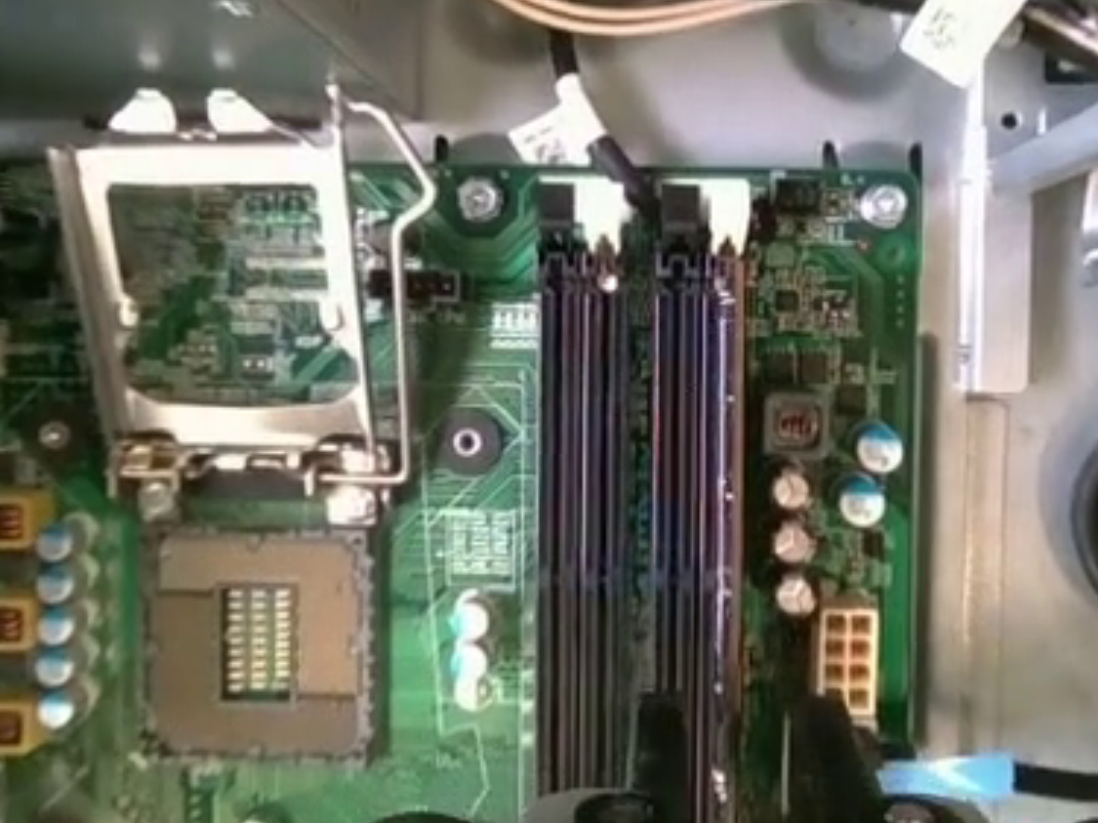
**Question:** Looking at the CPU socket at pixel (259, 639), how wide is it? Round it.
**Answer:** 4 centimetres.

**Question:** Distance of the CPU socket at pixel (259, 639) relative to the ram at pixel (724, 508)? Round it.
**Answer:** 9 centimetres.

